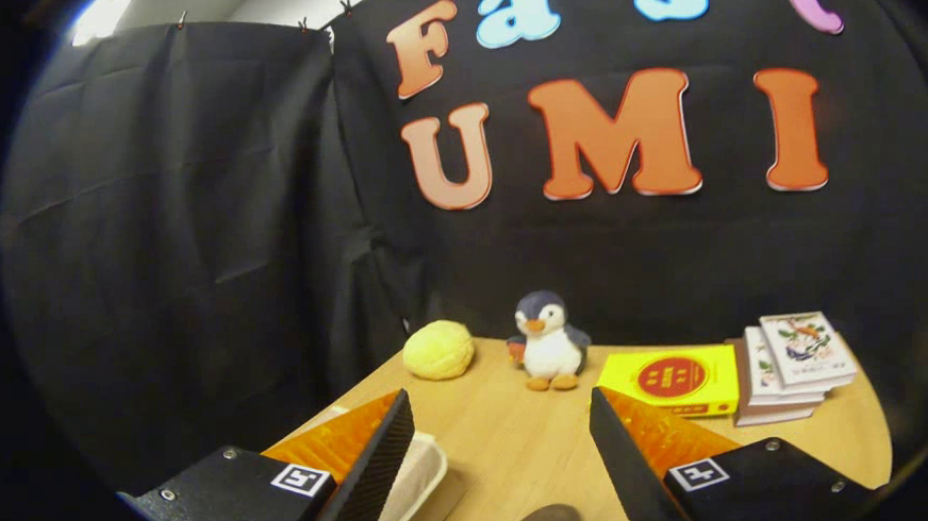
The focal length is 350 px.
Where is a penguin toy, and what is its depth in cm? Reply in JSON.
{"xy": [548, 341], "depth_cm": 67.4}
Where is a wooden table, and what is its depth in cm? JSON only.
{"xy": [522, 435], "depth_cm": 54.3}
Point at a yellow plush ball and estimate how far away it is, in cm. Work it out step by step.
Pixel: (437, 350)
Endpoints: (401, 350), (475, 350)
Apparent size = 475 − 401 = 74 px
True size ≈ 16.8 cm
Depth = focal length × true size ÷ apparent size = 350 × 16.8 ÷ 74 = 79.5 cm
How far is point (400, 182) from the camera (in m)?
1.106
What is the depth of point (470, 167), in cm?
94.3
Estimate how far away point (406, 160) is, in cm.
106.0
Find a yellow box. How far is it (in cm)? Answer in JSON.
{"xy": [672, 377], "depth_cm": 54.3}
